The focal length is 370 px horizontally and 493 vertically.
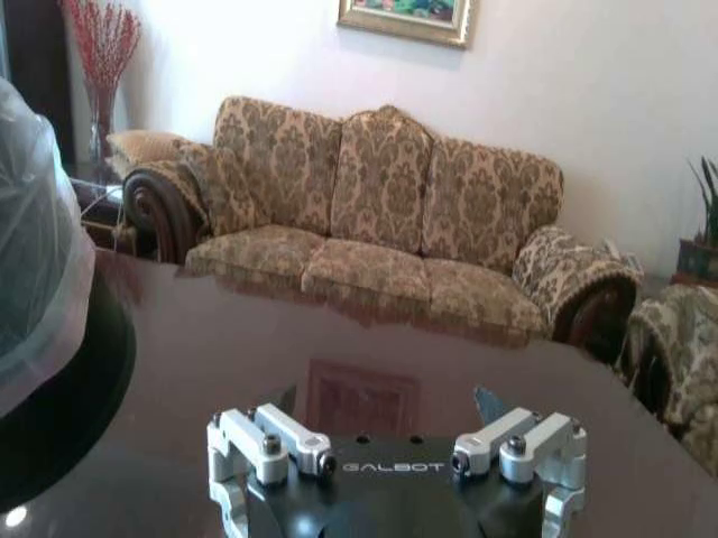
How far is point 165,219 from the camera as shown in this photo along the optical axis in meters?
1.66

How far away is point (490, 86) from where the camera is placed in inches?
89.68

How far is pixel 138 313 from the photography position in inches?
37.80

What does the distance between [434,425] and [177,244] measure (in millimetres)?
1403

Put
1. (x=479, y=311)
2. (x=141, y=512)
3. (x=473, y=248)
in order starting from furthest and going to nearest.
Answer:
(x=473, y=248)
(x=479, y=311)
(x=141, y=512)

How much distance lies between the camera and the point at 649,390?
1.45 metres

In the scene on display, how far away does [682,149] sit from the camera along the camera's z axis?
2243 mm

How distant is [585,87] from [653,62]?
392mm

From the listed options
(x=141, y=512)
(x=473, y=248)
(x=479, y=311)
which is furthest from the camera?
(x=473, y=248)

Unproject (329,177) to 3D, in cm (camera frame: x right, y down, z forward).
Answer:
(-19.2, -43.5, 216.6)

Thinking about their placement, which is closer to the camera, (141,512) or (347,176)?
(141,512)

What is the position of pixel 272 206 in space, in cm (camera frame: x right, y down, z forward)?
(-53.1, -30.5, 216.2)

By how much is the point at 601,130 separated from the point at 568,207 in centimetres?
39.7

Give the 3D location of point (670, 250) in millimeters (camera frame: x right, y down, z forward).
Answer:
(2011, -121, 2352)

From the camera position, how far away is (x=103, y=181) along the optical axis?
2016 mm

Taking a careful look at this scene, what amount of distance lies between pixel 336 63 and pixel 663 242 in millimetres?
2297

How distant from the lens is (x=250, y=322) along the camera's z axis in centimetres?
102.4

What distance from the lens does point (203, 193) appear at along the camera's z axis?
177.2cm

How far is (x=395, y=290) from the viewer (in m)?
1.58

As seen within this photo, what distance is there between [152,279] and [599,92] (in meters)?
2.53

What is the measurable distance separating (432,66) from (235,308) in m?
1.81

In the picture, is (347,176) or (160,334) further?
(347,176)
